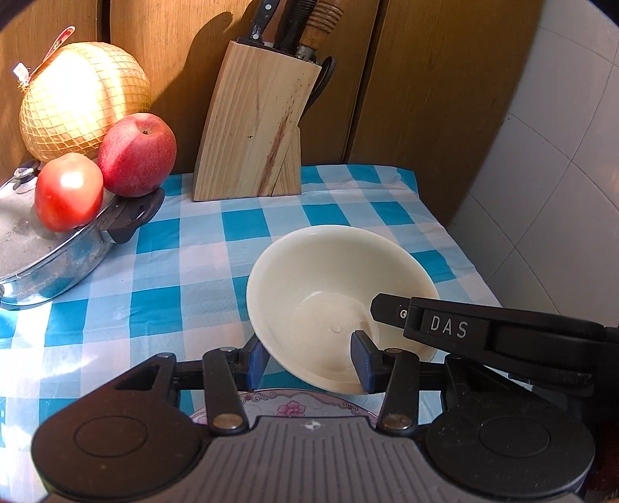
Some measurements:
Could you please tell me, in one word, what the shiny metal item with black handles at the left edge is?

Pot

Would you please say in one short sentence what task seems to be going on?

The gripper seems to be picking up or placing a bowl above a floral-patterned plate.

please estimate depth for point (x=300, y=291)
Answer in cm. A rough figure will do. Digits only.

18

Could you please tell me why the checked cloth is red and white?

The checked cloth is actually blue and white, not red and white.

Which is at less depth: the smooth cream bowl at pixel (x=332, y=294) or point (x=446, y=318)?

point (x=446, y=318)

